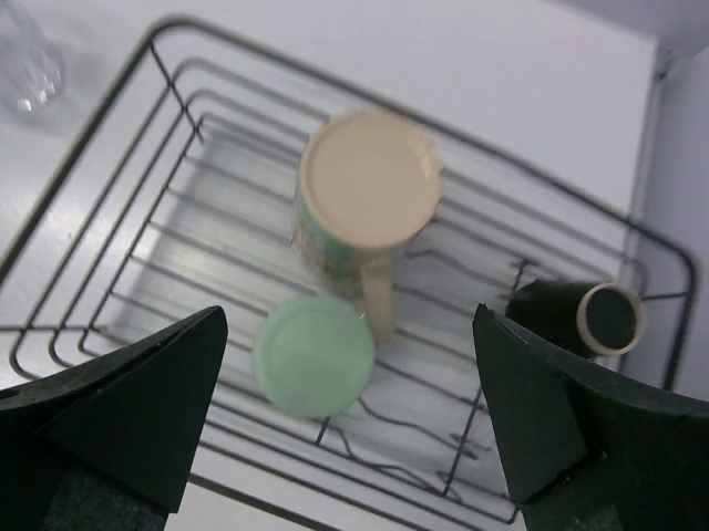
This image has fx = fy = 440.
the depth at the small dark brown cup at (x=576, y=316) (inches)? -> Roughly 11.6 inches
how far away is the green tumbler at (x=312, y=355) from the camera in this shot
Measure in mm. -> Roughly 211 millimetres
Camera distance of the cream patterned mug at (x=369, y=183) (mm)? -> Roughly 222 millimetres
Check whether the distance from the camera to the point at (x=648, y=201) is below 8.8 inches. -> No
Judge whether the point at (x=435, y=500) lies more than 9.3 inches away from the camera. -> Yes
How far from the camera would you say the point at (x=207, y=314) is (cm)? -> Roughly 13.6 centimetres
